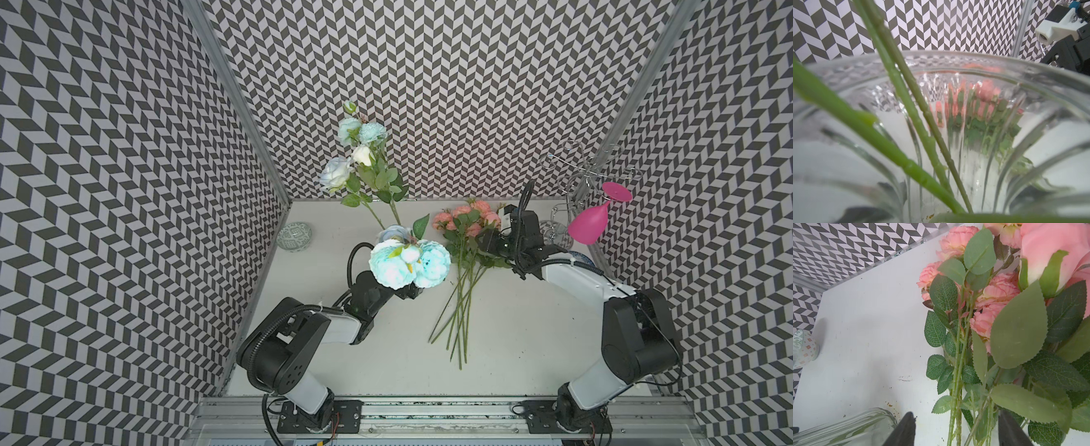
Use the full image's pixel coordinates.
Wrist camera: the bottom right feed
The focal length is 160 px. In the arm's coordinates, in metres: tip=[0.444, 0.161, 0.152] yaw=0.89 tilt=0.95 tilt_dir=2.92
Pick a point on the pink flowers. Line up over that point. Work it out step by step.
Pink flowers: pixel (1055, 239)
Going straight down, the gripper lands at: (992, 405)
Error right in the picture ≈ 0.075 m
Error up in the picture ≈ 0.114 m
Picture right, in the arm's axes = (cos(yaw), sin(yaw)) = (cos(0.89), sin(0.89)) = (0.629, 0.777)
Picture up, in the arm's axes = (-sin(yaw), cos(yaw)) = (-0.777, 0.629)
Move = error right × picture right + error up × picture up = 0.075 × (0.629, 0.777) + 0.114 × (-0.777, 0.629) = (-0.041, 0.130) m
New position = tip + move = (0.444, 0.161) + (-0.041, 0.130) = (0.403, 0.291) m
Distance to move = √((-0.041)² + 0.130²) = 0.136 m
Lined up already (within 0.02 m)? 0.136 ≥ 0.02, so no
